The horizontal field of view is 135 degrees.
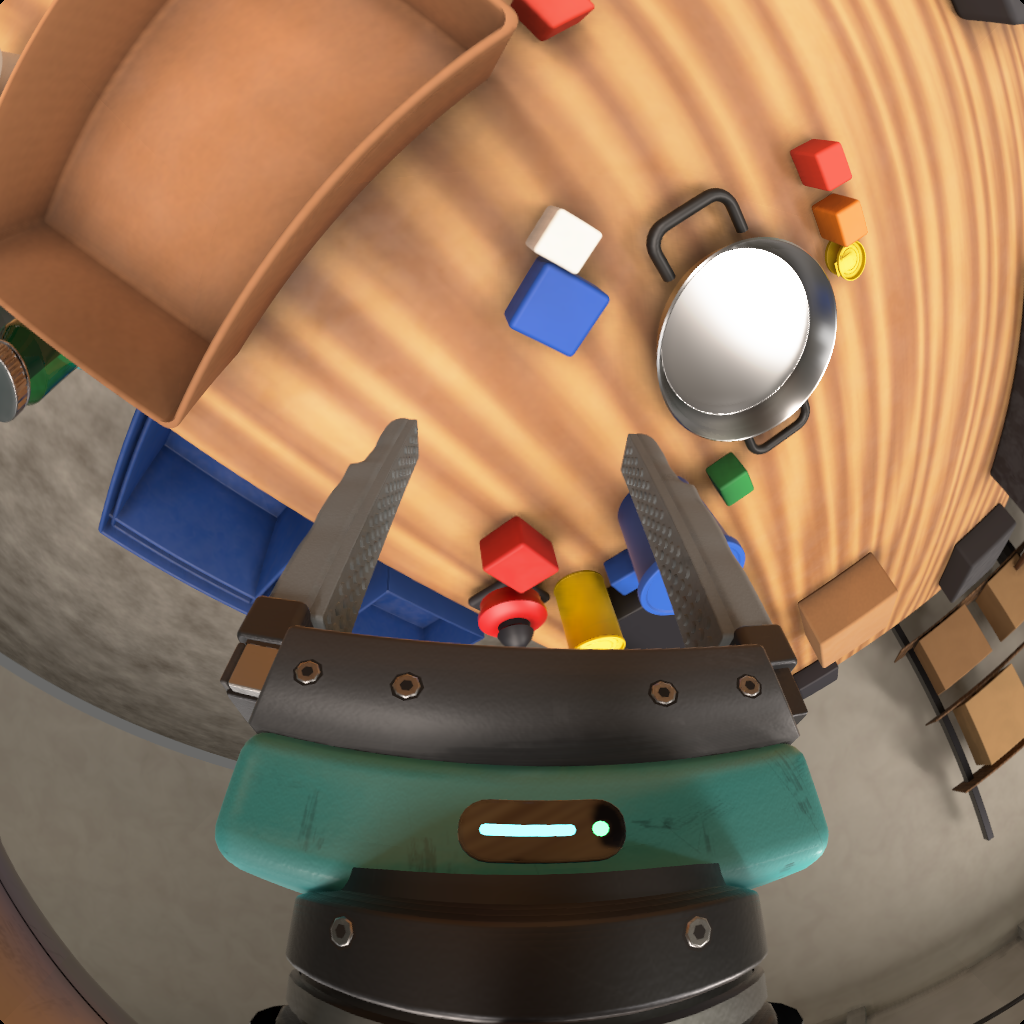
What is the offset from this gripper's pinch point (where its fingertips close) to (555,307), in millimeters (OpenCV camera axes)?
(23, -100, 81)

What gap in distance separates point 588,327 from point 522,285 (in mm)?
51

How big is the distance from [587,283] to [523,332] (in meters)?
0.05

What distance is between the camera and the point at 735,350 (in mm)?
309

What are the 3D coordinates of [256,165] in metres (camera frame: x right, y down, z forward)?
(-0.152, -0.207, 0.168)

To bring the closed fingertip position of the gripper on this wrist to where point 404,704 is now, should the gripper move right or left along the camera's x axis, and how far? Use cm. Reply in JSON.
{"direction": "left", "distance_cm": 1.8}

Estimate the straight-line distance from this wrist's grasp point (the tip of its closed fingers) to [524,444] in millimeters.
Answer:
191

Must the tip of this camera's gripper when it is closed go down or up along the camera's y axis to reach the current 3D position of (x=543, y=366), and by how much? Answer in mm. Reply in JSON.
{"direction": "up", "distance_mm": 81}

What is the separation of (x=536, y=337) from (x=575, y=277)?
0.05 metres

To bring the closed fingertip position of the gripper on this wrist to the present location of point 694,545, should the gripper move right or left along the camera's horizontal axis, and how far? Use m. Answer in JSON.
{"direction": "right", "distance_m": 0.043}

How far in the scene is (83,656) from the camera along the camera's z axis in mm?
1853

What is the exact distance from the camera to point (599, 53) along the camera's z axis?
0.15 meters

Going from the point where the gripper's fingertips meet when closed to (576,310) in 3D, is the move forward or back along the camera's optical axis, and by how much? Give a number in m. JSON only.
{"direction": "forward", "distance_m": 0.084}

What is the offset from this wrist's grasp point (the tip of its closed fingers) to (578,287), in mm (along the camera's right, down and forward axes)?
(37, -111, 74)

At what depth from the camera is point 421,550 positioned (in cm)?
42.4

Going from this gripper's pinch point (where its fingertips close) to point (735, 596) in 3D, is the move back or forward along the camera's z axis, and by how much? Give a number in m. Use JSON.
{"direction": "back", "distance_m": 0.078}

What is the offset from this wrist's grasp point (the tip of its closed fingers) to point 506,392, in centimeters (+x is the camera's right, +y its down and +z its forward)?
(-0.8, -6.4, 15.2)

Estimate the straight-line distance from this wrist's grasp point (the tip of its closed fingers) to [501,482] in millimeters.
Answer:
213

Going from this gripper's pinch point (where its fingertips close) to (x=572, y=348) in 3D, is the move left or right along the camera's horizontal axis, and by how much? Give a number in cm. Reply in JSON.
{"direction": "right", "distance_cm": 3.6}

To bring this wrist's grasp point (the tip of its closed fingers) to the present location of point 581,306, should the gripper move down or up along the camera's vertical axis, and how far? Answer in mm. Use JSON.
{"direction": "up", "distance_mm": 102}
